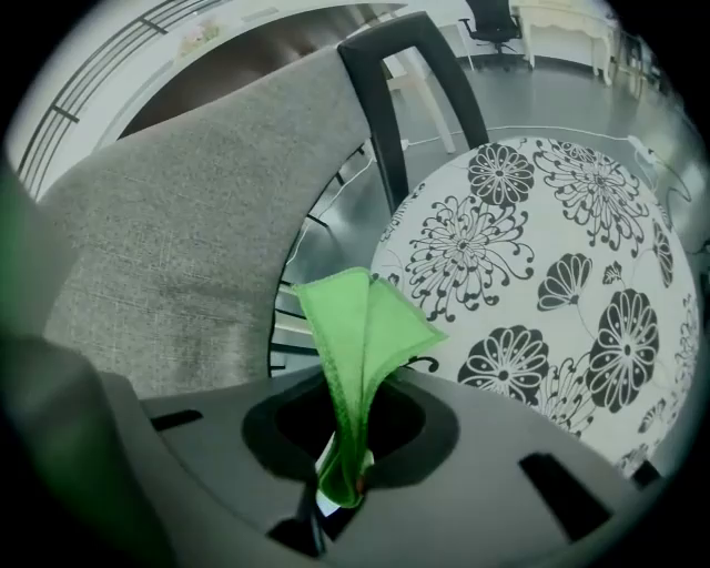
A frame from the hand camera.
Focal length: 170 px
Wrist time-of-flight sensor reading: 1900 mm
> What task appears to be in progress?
The gripper appears to be moving or placing a green cloth near the seats.
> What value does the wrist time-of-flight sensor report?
The wrist time-of-flight sensor reports 1900 mm.
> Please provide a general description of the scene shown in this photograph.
The photograph is a wide-angle view of an indoor room with a shiny grey floor, taken from just behind a gripper with a green piece of fabric at its tip. A grey upholstered seat with a dark frame is on the left, and a rounded surface with a black and white floral pattern is on the right. A dark office chair and a pale desk are visible in the background.
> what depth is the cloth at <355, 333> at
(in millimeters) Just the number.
99
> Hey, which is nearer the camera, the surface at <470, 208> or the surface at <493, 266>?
surface at <493, 266>
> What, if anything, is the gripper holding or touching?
A green cloth
